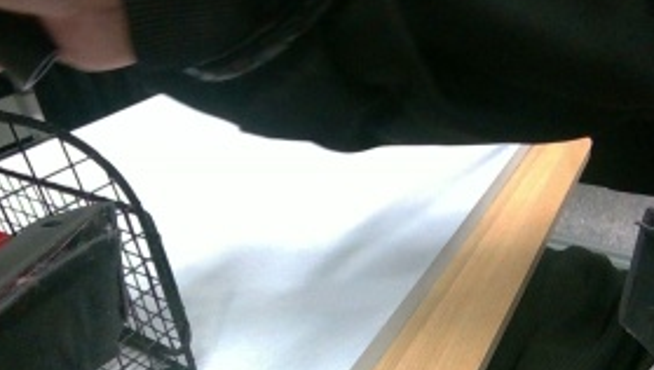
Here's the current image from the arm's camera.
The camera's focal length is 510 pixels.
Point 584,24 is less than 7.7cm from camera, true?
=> No.
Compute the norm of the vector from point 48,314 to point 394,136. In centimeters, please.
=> 20.1cm.
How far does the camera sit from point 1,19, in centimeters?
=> 20.9cm.
